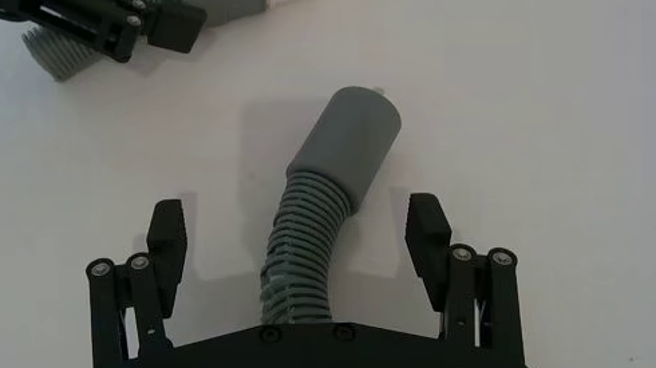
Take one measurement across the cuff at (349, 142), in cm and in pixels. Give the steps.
Physical size ≈ 2.6 cm
Edges: (315, 124), (383, 161)
Size in the image = √((383 - 315)² + (161 - 124)²) = 77 px
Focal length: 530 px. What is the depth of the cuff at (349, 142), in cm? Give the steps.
Depth = focal length × physical size / size in the image = 530 × 2.6 / 77 = 17.9 cm
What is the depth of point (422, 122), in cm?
21.3
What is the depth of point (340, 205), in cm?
16.5
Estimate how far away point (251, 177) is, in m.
0.21
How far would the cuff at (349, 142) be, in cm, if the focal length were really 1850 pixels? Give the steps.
Depth = focal length × physical size / size in the image = 1850 × 2.6 / 77 = 62.5 cm
